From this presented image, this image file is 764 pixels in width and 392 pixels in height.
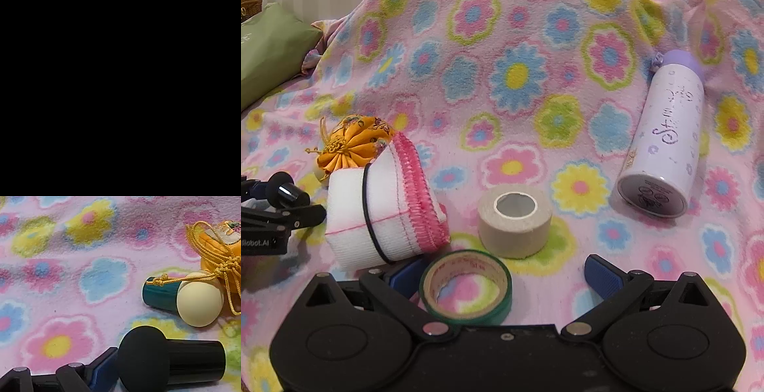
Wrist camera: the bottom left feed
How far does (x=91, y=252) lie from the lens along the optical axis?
252 millimetres

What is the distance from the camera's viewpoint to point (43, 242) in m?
0.255

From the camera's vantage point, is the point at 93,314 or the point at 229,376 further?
the point at 93,314

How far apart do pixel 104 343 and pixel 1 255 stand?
0.526 feet

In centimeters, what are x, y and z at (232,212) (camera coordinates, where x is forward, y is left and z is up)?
(24.6, -11.8, 9.0)

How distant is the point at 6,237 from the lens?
0.877 ft

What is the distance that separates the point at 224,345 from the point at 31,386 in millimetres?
118

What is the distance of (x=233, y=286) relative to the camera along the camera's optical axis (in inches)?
5.81

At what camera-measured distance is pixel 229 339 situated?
0.153 m

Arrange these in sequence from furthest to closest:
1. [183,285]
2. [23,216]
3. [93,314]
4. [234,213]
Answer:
[23,216] → [234,213] → [93,314] → [183,285]

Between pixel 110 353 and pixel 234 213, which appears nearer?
pixel 110 353

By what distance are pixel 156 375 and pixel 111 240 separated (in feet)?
0.576

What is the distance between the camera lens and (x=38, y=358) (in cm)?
16.3

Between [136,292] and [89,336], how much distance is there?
2.18 inches

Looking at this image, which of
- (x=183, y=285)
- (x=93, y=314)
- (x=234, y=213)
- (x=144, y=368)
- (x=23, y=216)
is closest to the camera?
(x=144, y=368)

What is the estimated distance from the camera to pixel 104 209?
255mm

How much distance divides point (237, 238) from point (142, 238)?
128 millimetres

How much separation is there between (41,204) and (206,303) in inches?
9.12

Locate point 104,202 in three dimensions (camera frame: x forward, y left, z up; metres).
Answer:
(0.260, 0.020, 0.097)

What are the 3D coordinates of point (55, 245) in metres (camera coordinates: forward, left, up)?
(0.254, 0.069, 0.049)

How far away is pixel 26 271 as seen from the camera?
0.762ft

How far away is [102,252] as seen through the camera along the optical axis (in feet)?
0.827

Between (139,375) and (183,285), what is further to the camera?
(183,285)
